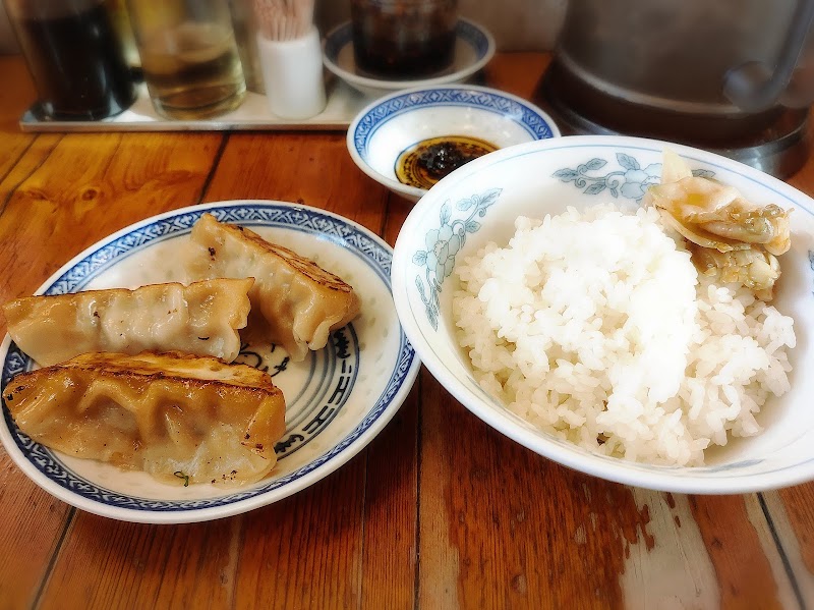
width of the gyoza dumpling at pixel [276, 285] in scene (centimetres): 4
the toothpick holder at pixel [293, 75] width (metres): 0.04
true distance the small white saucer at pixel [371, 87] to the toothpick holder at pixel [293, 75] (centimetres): 4
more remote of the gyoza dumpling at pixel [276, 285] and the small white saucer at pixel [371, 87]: small white saucer
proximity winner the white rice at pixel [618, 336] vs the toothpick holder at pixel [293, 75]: white rice
